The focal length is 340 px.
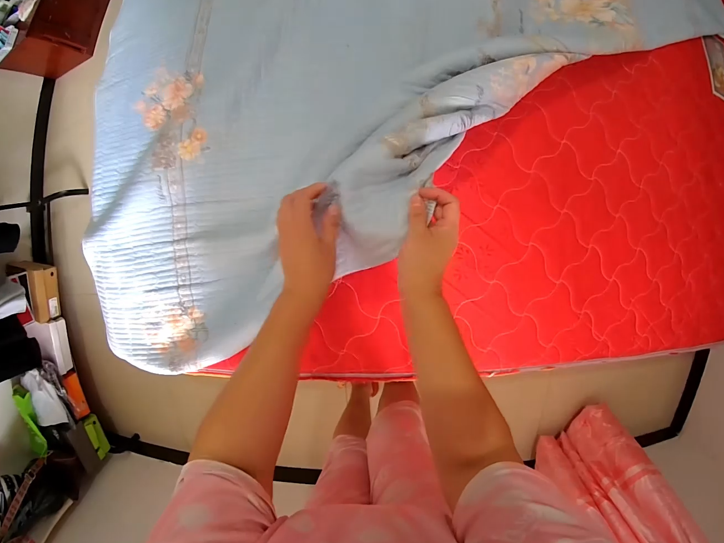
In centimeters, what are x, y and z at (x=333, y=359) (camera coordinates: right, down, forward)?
(-6.5, 19.2, 73.3)

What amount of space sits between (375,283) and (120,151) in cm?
72.8

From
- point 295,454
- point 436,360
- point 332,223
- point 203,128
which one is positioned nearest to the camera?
point 436,360

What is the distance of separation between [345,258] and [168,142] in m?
0.494

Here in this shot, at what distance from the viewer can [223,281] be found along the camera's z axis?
0.714 metres

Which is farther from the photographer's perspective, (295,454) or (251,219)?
(295,454)

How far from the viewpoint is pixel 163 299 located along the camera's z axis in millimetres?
733

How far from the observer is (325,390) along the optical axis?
1.238m

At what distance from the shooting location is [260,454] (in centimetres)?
31.8

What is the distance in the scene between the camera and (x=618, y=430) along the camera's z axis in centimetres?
90.6

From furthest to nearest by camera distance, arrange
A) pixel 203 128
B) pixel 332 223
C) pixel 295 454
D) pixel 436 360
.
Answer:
pixel 295 454
pixel 203 128
pixel 332 223
pixel 436 360

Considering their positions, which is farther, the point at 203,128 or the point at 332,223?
the point at 203,128

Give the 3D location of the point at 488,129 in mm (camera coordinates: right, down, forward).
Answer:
(252, -297, 623)

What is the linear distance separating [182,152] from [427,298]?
1.998 feet

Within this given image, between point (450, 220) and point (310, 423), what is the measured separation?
44.82 inches

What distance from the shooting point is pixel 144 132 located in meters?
0.652

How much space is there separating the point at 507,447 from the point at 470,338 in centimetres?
38.9

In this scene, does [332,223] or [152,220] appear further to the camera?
[152,220]

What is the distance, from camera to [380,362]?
28.52 inches

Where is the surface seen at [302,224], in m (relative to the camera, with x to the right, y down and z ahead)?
(-0.069, -0.055, 0.393)

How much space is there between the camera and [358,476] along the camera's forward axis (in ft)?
2.147

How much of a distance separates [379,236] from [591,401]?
1.333m

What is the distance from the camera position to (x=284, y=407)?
0.356 m
